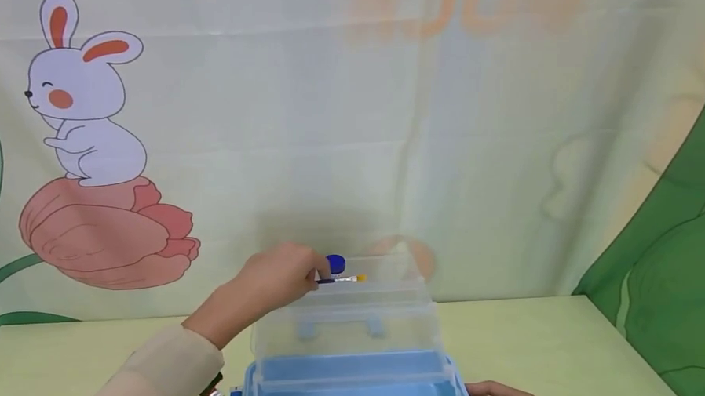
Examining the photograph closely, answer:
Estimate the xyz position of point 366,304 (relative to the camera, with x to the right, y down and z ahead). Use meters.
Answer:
(0.022, 0.195, 0.693)

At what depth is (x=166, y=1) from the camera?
0.41 metres

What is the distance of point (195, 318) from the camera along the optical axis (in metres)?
0.38

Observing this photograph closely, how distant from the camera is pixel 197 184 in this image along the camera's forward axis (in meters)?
0.54

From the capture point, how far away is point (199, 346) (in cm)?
35.2

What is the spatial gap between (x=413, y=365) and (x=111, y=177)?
0.49m

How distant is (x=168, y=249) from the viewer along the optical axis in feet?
1.96

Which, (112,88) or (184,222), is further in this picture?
(184,222)

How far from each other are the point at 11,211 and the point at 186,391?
38.8cm

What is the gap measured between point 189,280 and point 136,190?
19.2 cm

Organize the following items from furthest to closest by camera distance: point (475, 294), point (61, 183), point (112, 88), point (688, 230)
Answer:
point (475, 294)
point (688, 230)
point (61, 183)
point (112, 88)

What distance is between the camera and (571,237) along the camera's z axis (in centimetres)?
70.2

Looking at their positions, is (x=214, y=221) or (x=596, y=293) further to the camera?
(x=596, y=293)

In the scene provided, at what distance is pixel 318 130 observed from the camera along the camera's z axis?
0.53 m

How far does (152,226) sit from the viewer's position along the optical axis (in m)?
0.57

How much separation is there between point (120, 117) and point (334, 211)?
12.21 inches

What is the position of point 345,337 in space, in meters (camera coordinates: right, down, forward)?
(-0.011, 0.249, 0.677)

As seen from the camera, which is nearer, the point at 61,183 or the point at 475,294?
the point at 61,183

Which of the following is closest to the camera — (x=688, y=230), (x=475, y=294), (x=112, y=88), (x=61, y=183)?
(x=112, y=88)

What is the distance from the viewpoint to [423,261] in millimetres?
699

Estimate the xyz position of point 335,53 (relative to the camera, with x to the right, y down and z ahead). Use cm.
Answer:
(-1.9, -18.3, 47.6)

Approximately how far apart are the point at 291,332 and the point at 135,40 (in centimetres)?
50.7

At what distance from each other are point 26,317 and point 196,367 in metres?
0.50
